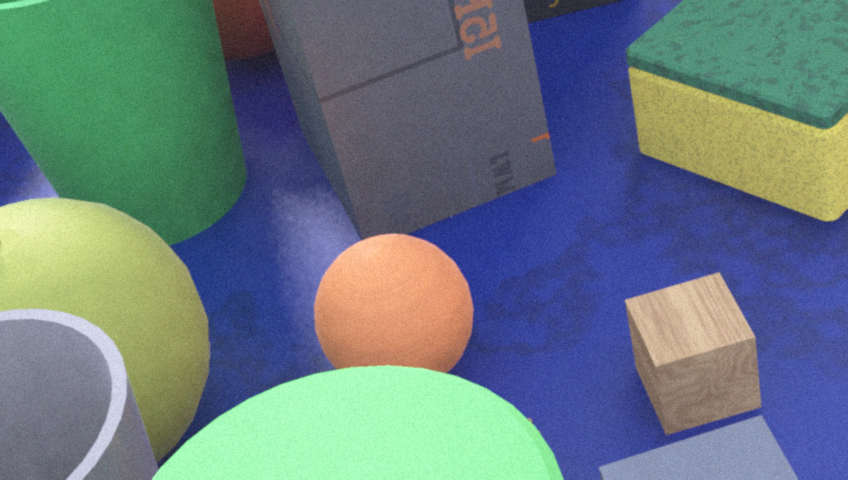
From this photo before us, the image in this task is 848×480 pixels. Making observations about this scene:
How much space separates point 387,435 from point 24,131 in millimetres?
250

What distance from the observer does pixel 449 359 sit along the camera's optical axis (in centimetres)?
38.4

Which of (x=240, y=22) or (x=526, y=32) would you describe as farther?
(x=240, y=22)

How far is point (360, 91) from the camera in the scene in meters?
0.416

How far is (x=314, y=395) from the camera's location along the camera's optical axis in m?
0.242

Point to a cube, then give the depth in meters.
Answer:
(694, 353), 0.355 meters

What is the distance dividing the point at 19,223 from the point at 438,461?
0.591 feet

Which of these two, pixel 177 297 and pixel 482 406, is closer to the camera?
pixel 482 406

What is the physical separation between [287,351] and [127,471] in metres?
0.142

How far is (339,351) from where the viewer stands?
0.380 metres

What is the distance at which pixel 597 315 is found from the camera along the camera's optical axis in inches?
16.05

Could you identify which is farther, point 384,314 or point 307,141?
point 307,141

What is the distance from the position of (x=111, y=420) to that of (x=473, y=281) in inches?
6.67

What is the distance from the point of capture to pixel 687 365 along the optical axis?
0.356 m

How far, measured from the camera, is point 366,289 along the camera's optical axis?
37.4cm

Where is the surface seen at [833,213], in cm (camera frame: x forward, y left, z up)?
(41.2, -11.6, 0.7)

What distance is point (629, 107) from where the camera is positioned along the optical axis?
477 mm

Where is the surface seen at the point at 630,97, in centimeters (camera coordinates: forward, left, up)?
(48.1, -6.8, 4.7)
